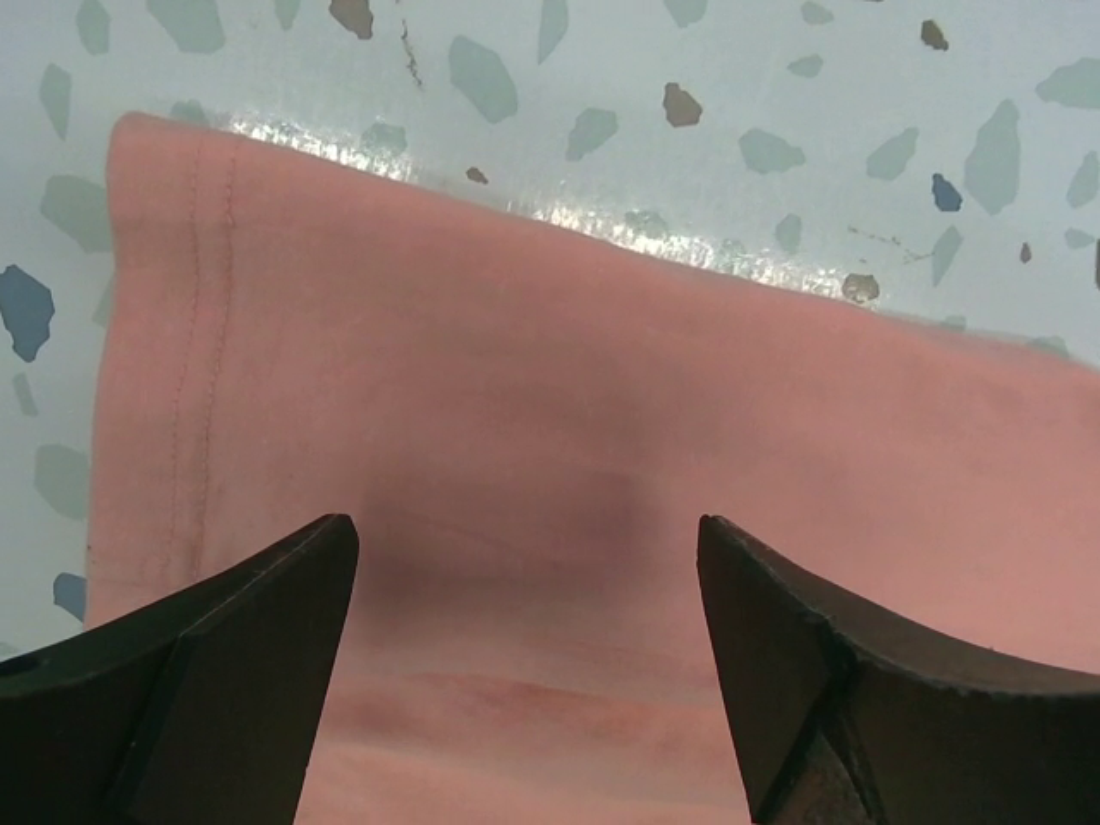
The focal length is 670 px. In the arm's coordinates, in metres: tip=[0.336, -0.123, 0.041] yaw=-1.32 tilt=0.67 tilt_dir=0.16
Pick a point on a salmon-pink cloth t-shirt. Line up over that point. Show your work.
Salmon-pink cloth t-shirt: pixel (525, 399)
Spot straight below the gripper: (520, 491)
Error right in the picture ≈ 0.001 m
Error up in the picture ≈ 0.025 m
Picture right, in the arm's axes = (cos(yaw), sin(yaw)) = (cos(-1.32), sin(-1.32)) = (0.248, -0.969)
Picture up, in the arm's axes = (-sin(yaw), cos(yaw)) = (0.969, 0.248)
Move = error right × picture right + error up × picture up = 0.001 × (0.248, -0.969) + 0.025 × (0.969, 0.248) = (0.024, 0.005) m
Goal = tip + move = (0.336, -0.123) + (0.024, 0.005) = (0.360, -0.118) m
Length of the move = √(0.024² + 0.005²) = 0.025 m
Lined up before moving (within 0.02 m)? 0.025 ≥ 0.02, so no
